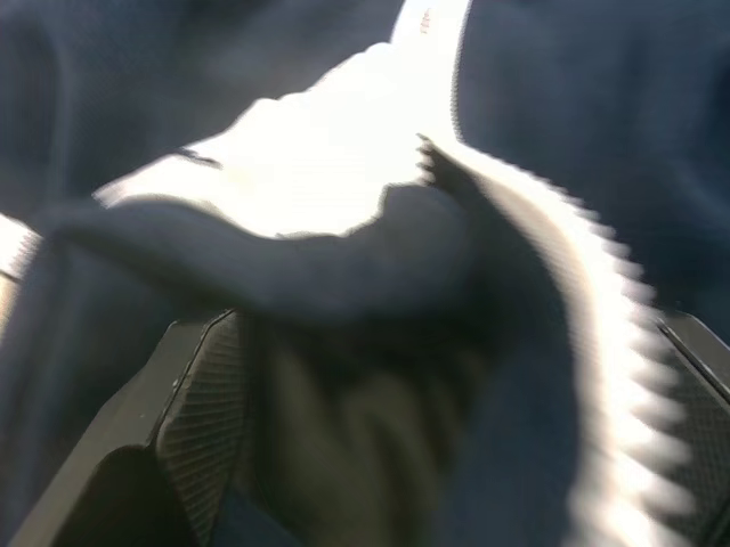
<question>Straight-line distance, the surface at (337,361) to the surface at (71,90) in cm? No need to be exact.</question>
<answer>10</answer>
<question>Any idea how far the surface at (96,39) is from the surface at (361,438) in cm? No need to be exact.</question>
<answer>12</answer>
<question>distance camera the surface at (71,90)
Report lengths in cm. No need to be exact.</question>
<answer>11</answer>
